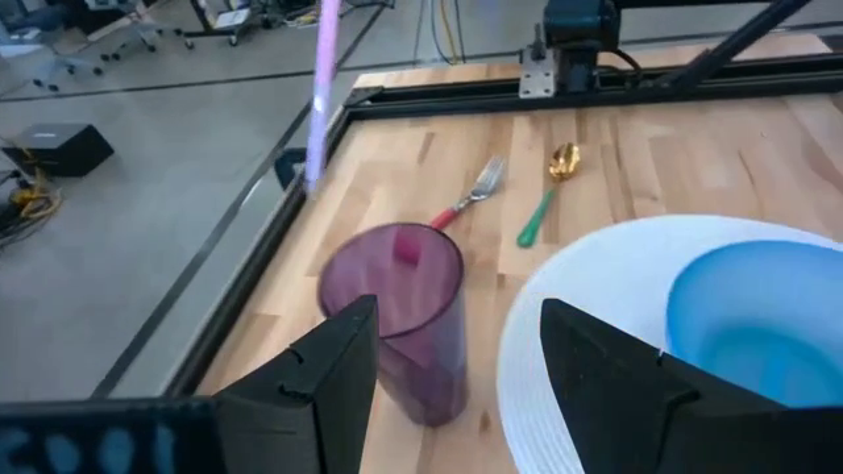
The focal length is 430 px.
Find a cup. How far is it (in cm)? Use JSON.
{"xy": [394, 311], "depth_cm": 31.7}
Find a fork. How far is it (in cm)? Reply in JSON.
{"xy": [470, 195], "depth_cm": 53.3}
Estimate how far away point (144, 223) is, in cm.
220.5
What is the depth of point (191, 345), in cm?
42.6
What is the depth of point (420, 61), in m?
2.949
